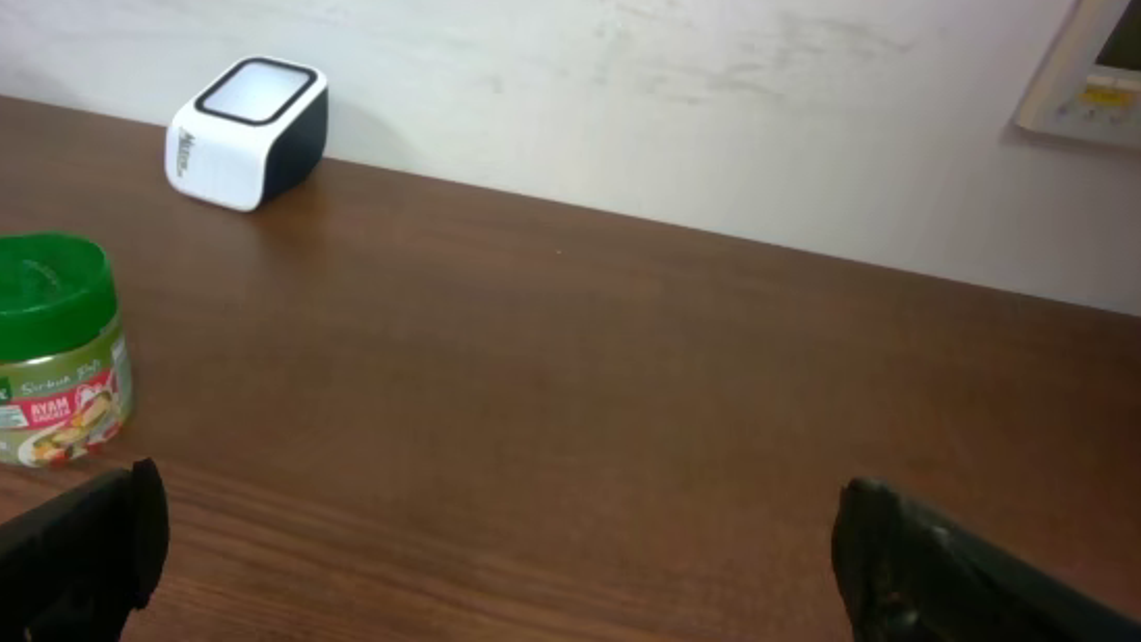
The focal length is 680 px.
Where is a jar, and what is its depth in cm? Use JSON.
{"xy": [19, 289], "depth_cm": 26.7}
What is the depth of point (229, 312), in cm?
41.4
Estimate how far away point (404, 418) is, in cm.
35.4
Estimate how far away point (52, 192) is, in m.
0.513
